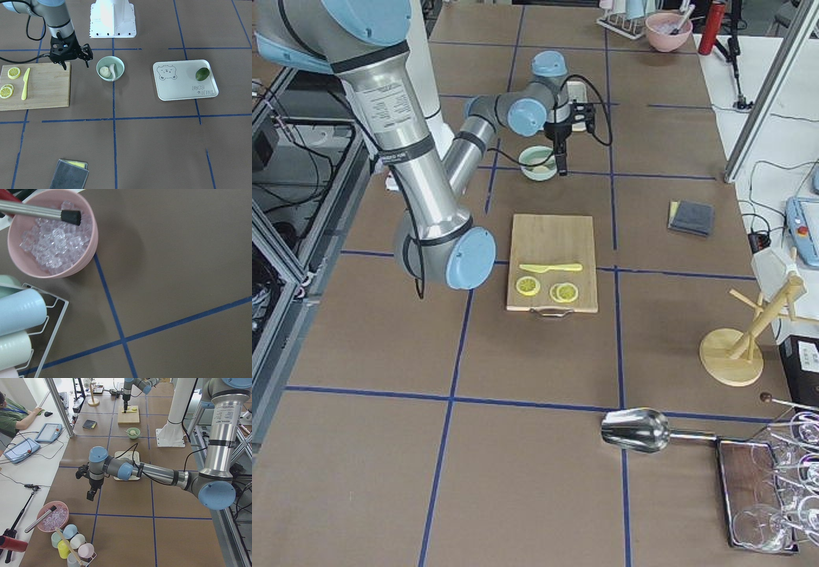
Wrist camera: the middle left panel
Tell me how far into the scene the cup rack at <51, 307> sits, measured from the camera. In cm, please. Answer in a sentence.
The cup rack at <51, 307> appears at a camera distance of 44 cm.
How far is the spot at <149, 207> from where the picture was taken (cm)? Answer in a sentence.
The spot at <149, 207> lies at roughly 43 cm from the camera.
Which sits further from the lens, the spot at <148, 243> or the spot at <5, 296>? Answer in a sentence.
Ranking the spot at <5, 296> and the spot at <148, 243> by depth, the farther comes out as the spot at <148, 243>.
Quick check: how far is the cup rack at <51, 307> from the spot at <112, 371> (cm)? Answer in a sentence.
The distance of the cup rack at <51, 307> from the spot at <112, 371> is about 21 cm.
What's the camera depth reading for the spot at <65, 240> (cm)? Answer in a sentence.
From the look of it, the spot at <65, 240> is 40 cm from the camera.
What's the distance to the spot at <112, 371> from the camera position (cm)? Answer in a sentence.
The range from the camera to the spot at <112, 371> is 39 cm.
